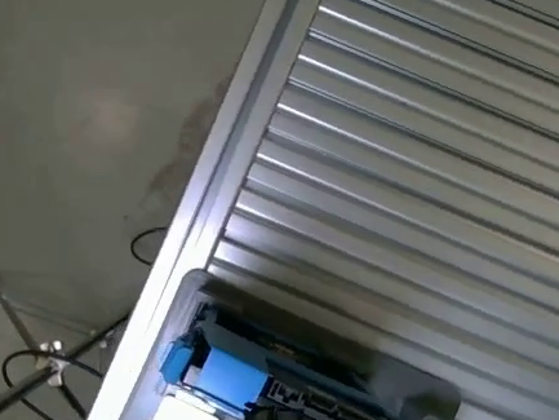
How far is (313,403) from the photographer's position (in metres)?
0.212

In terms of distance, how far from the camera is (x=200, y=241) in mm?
364

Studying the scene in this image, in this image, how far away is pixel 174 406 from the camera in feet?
1.091

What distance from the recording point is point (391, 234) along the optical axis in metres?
0.378

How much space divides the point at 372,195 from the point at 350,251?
0.044m

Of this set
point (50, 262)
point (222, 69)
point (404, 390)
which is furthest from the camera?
point (222, 69)

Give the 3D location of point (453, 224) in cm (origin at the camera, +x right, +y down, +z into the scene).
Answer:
(12.7, 1.1, 38.3)

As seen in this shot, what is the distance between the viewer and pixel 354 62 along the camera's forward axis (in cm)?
38.7

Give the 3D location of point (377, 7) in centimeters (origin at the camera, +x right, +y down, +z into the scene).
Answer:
(7.2, -15.1, 39.2)

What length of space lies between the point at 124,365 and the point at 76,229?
89.1cm

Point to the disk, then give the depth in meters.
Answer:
[230,372], 0.204 meters

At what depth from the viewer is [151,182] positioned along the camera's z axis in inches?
46.62

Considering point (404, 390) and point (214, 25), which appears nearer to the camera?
point (404, 390)

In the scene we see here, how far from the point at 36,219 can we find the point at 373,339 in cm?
101.5

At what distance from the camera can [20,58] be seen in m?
1.191

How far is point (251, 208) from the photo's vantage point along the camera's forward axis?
371 millimetres

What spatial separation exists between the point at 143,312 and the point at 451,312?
0.731 ft

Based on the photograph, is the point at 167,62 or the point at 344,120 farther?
the point at 167,62
